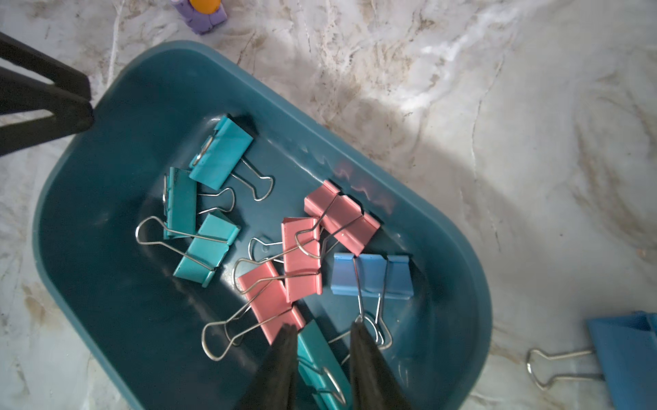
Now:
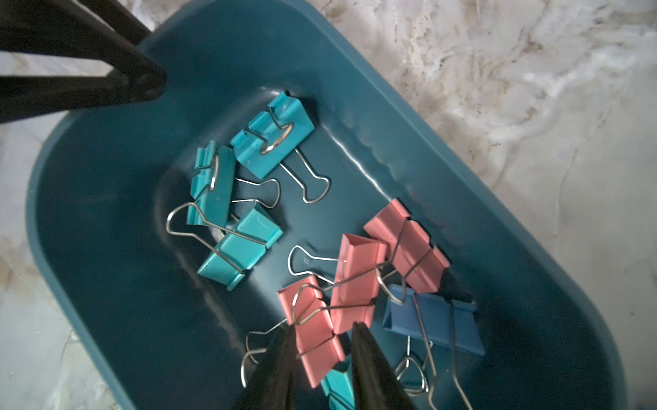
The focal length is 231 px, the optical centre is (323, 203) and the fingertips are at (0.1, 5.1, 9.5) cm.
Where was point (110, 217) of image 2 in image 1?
[100, 243]
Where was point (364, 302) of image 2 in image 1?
[310, 272]
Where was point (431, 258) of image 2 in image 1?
[363, 223]
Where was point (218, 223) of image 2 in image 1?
[187, 231]
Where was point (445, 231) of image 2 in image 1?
[370, 198]
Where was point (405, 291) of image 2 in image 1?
[347, 257]
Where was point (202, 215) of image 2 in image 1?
[167, 226]
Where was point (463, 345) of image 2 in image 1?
[395, 290]
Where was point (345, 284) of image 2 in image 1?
[285, 257]
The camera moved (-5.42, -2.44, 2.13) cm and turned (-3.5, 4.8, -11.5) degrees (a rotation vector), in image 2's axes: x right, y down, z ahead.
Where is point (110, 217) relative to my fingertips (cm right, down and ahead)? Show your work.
In image 1: (100, 243)
Lens distortion: small
Without the rotation = (100, 243) rotated by (3.5, -4.8, 11.5) degrees = (58, 181)
Shift in x = 58 - 110 = -52 px
Pixels from centre = 58 - 323 = -265 px
Depth = (focal length · move right - pixels from centre · move ahead) / shift = (231 · (-5.42) - (-265) · 2.13) / (-52) = (-1252.02 - (-564.45)) / (-52) = -687.57 / (-52) = 13.2 cm
Right of the camera = (x - centre x) · depth / focal length = (110 - 323) · 13.2 / 231 = -12.2 cm
Down from the camera = (y - centre y) · depth / focal length = (217 - 203) · 13.2 / 231 = 0.8 cm
Offset = (right, down, depth) - fingertips = (-12.2, 0.8, 13.2) - (0.1, 5.1, 9.5) = (-12.3, -4.3, 3.7) cm
If I closed now, would that point be between the fingertips? no
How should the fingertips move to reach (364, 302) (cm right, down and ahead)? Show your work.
In image 1: (310, 272)
Lens distortion: small
Without the rotation = (310, 272) rotated by (3.5, -4.8, 11.5) degrees = (279, 252)
Shift in x = 279 - 364 = -85 px
Pixels from centre = 279 - 323 = -44 px
Depth = (focal length · move right - pixels from centre · move ahead) / shift = (231 · (-5.42) - (-44) · 2.13) / (-85) = (-1252.02 - (-93.72)) / (-85) = -1158.3 / (-85) = 13.6 cm
Right of the camera ≈ 2.4 cm
Down from the camera ≈ 5.5 cm
Offset = (right, down, depth) - fingertips = (2.4, 5.5, 13.6) - (0.1, 5.1, 9.5) = (2.3, 0.4, 4.1) cm
If I closed now, would that point be between the fingertips? no
